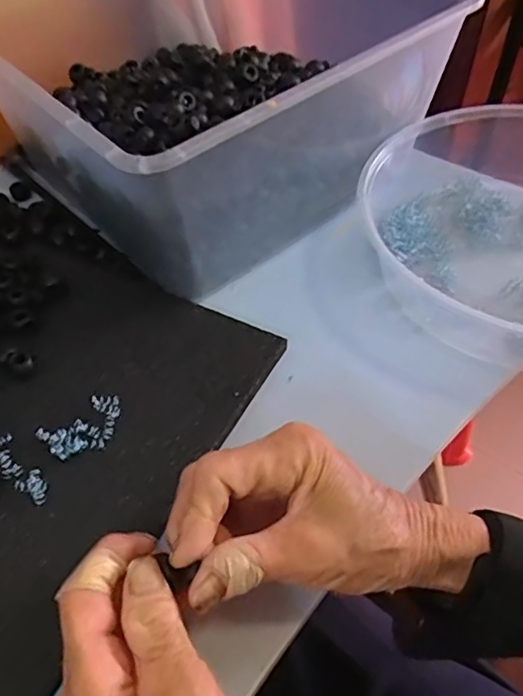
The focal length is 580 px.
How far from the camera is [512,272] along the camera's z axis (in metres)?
0.43

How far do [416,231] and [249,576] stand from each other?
11.99 inches

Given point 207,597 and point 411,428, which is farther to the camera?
point 411,428

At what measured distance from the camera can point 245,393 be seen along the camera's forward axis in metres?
0.36

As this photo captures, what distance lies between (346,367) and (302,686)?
0.22 meters

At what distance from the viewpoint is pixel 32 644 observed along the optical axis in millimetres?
271

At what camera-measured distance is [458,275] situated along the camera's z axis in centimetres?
42.8

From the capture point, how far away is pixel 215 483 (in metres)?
0.25

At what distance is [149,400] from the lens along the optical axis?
36.0cm

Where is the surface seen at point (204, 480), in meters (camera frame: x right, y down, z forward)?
(-0.025, 0.057, 0.251)

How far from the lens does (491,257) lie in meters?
0.44

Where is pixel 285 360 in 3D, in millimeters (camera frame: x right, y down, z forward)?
(16, 8, 387)

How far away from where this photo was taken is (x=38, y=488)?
0.31 meters

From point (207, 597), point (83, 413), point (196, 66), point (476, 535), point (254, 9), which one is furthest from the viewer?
point (254, 9)

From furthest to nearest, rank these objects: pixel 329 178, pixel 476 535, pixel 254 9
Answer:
1. pixel 254 9
2. pixel 329 178
3. pixel 476 535

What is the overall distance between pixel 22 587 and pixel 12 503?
46mm

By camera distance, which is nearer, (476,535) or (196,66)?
(476,535)

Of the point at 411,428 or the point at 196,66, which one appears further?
the point at 196,66

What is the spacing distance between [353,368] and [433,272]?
10.4 centimetres

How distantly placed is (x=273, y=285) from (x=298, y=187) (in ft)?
0.24

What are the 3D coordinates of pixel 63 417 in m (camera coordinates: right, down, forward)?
(-0.120, 0.042, 0.348)

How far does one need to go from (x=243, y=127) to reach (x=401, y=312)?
0.17 m

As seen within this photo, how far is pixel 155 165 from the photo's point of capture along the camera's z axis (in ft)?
0.96
